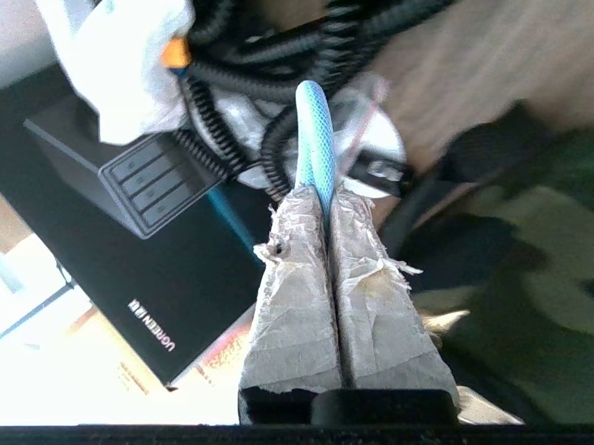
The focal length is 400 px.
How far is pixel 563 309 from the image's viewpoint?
5.95 inches

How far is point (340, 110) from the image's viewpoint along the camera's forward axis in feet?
1.038

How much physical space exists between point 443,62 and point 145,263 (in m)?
0.331

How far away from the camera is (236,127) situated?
394mm

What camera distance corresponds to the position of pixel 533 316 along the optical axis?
0.495 feet

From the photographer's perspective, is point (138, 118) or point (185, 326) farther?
point (185, 326)

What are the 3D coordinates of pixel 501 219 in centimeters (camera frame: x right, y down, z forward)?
(9.8, -0.1, 19.0)

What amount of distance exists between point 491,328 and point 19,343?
100.1 centimetres

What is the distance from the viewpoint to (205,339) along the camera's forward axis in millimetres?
399

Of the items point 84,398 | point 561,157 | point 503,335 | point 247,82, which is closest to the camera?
point 503,335

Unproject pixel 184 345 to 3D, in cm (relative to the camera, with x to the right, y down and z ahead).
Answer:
(-11.3, 12.2, 39.1)

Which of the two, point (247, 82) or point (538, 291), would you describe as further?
point (247, 82)

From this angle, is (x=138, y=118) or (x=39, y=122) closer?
(x=138, y=118)

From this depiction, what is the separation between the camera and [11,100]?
0.445 metres

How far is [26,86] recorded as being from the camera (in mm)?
454

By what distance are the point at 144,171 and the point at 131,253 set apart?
0.096 meters

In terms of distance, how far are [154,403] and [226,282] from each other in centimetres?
29.9

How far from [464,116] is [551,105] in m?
0.055

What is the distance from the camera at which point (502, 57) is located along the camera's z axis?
0.758 ft

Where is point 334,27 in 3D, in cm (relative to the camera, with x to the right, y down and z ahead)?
(2.1, -10.9, 22.1)

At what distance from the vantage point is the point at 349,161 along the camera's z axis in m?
0.347

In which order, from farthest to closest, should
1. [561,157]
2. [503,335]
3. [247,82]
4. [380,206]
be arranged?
1. [380,206]
2. [247,82]
3. [561,157]
4. [503,335]
